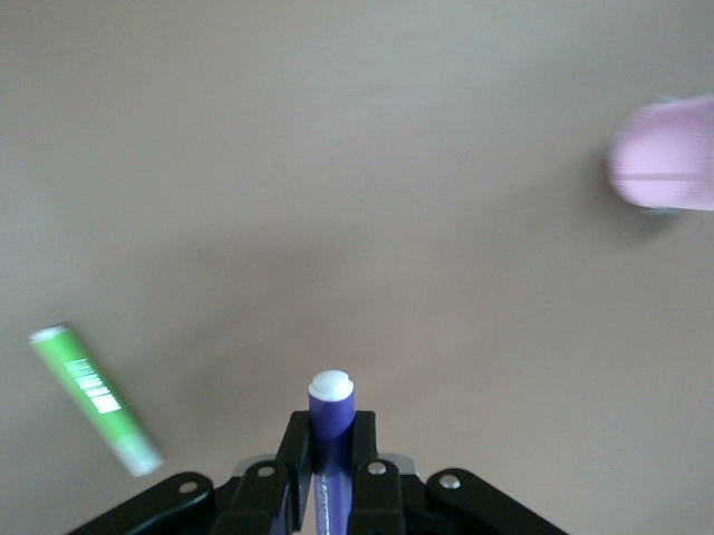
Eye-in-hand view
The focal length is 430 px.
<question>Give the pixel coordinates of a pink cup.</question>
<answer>[667, 167]</answer>
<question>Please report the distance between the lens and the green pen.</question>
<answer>~12.7 inches.</answer>
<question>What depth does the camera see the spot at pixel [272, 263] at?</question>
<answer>~12.8 inches.</answer>
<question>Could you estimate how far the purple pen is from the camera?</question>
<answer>~5.6 inches.</answer>
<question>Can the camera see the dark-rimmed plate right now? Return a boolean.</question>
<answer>False</answer>
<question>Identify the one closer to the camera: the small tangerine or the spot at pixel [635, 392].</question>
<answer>Not found.</answer>
